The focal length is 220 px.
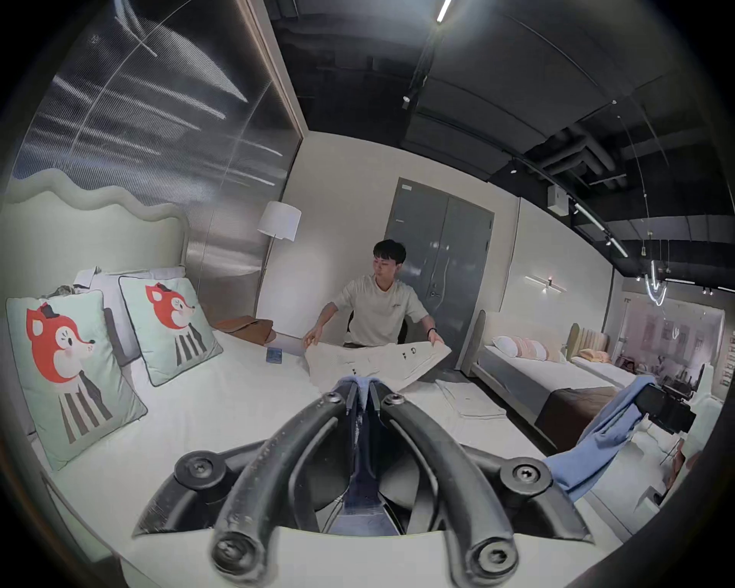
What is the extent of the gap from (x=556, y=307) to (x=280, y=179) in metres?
4.644

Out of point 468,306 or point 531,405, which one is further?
point 468,306

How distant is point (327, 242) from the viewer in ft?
8.368

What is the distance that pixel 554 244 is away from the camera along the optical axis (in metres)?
2.736

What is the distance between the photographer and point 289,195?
2462 mm

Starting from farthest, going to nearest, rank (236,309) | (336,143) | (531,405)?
(336,143) → (236,309) → (531,405)

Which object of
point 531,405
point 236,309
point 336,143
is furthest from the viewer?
point 336,143

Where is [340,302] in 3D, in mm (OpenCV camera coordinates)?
(-173, 54, 1372)

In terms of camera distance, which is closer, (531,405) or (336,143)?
(531,405)

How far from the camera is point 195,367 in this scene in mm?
656

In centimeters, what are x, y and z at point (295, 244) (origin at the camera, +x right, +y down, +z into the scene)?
(-88.0, -59.5, 251.4)

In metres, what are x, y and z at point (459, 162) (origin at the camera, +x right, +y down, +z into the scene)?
(1.221, -1.754, 2.406)

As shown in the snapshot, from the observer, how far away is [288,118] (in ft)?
5.985

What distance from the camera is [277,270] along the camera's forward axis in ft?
8.257

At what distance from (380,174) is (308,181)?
915 millimetres

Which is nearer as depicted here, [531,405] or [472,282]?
[531,405]

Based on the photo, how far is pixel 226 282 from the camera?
5.632 feet

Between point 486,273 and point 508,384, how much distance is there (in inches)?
60.01

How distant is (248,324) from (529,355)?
3129 mm

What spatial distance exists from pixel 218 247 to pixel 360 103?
2785mm

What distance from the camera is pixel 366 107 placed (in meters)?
2.392

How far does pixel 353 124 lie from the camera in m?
2.423

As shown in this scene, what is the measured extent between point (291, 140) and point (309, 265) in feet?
5.263
